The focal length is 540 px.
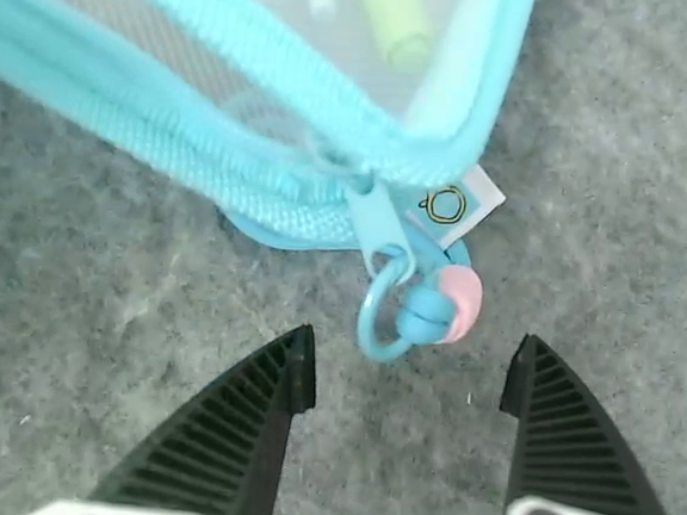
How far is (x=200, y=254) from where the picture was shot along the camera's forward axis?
165 mm

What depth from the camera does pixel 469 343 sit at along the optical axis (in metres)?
0.166

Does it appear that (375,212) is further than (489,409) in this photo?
No

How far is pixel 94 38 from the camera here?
0.323 feet

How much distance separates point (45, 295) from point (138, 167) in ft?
0.151

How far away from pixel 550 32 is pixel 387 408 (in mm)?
137

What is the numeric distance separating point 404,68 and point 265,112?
4.7 cm

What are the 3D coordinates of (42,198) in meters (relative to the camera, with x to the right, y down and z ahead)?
(-0.090, -0.018, 0.164)

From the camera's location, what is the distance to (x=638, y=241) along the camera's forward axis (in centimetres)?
17.4

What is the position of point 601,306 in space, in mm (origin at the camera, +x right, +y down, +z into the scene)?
(83, 16, 170)

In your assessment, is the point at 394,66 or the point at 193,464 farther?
the point at 394,66

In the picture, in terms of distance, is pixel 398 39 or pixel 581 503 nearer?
pixel 581 503

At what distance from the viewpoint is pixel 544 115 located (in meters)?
0.179

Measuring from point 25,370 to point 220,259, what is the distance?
62 mm

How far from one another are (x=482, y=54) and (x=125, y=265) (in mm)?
116

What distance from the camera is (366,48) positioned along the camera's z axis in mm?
174

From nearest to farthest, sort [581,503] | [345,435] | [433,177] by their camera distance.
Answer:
[581,503]
[433,177]
[345,435]

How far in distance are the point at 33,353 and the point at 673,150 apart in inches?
8.35

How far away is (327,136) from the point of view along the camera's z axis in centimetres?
10.5

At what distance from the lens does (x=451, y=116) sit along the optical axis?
0.119m

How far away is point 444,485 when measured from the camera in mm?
159

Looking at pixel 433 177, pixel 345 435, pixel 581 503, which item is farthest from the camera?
pixel 345 435

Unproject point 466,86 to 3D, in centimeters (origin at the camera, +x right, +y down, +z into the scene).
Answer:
(2.8, -3.9, 12.3)
